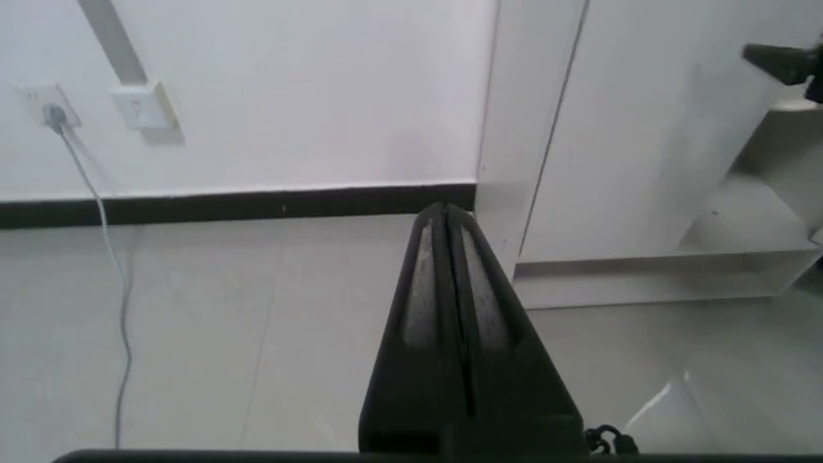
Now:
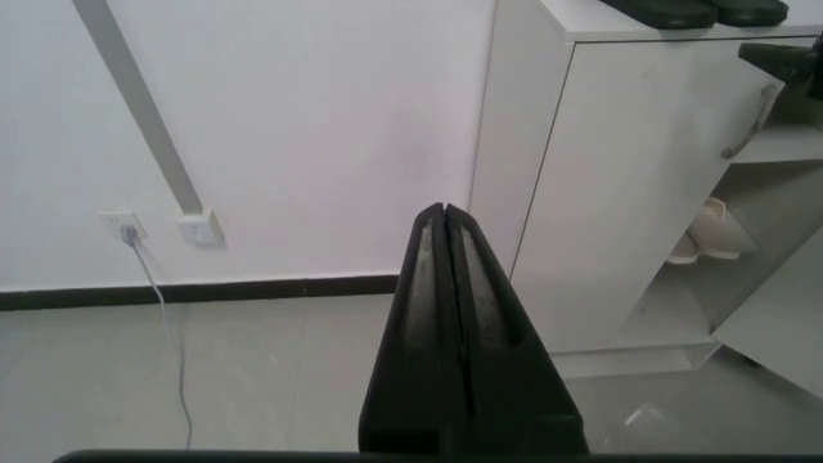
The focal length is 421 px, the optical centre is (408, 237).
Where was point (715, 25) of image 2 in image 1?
out of view
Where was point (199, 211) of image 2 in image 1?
[143, 81]
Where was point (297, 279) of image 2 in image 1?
[274, 192]
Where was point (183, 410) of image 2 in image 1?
[120, 344]
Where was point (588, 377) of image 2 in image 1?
[641, 303]
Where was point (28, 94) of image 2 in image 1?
out of view
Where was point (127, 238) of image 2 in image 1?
[52, 121]
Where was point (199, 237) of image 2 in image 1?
[145, 118]
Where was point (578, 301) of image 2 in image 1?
[645, 160]
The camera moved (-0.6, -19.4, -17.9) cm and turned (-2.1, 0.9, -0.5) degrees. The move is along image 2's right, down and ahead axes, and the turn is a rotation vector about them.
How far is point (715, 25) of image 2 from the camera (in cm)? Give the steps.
Same point in image 1: out of view, so can't triangulate
Estimated depth ~ 35.2 cm
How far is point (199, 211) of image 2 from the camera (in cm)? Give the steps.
Same point in image 1: (143, 81)
Lens distortion: small
With the camera's turn undone = (143, 81) rotated by (2.1, -0.9, 0.5) degrees = (131, 59)
Shift in y = 59 - 211 = -152 px
Pixels from centre = 59 - 237 = -178 px
Depth = (focal length * move down - pixels from centre * move ahead) / shift = (421 * (-19.4) - (-178) * (-17.9)) / (-152) = (-8167.4 - 3186.2) / (-152) = -11353.6 / (-152) = 74.7 cm
